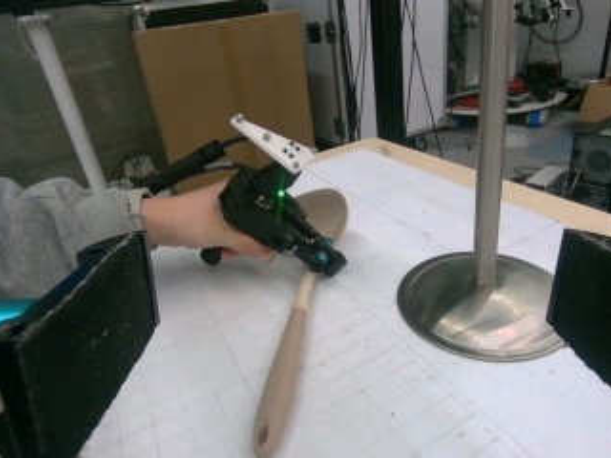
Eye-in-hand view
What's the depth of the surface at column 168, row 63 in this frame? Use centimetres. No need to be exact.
189 centimetres.
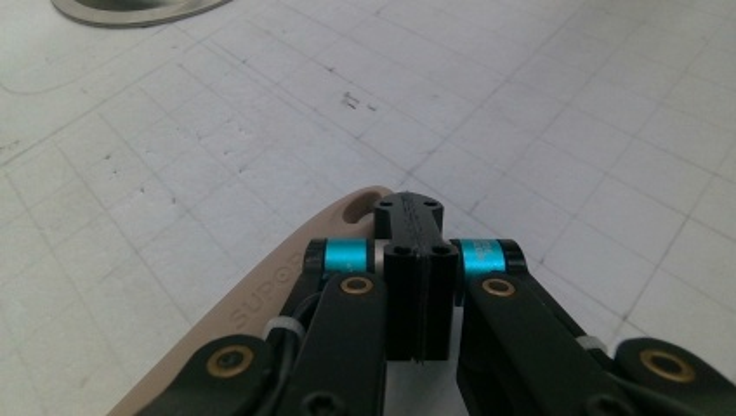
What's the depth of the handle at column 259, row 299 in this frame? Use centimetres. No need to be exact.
9 centimetres.
